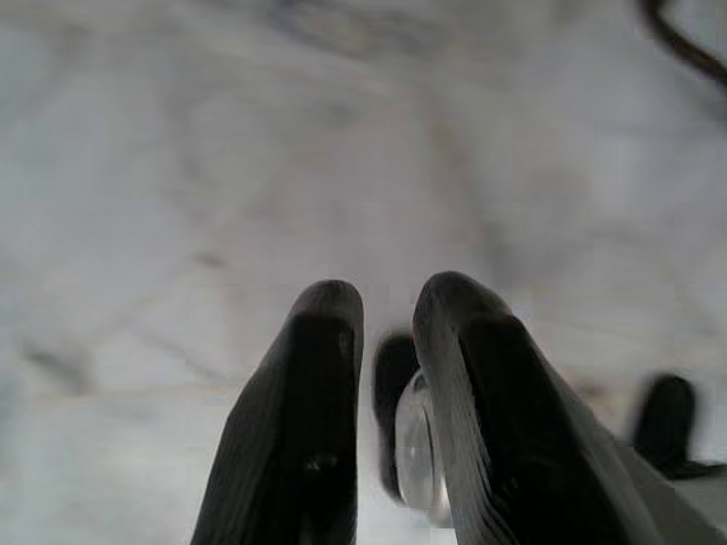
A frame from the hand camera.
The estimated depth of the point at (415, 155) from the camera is 0.818 metres.
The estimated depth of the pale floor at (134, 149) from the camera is 0.833 metres.
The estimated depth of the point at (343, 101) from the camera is 0.827 metres.
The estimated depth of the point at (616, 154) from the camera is 0.819 metres.
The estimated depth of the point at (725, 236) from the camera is 0.809 metres.
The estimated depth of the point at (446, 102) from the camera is 0.825 metres.
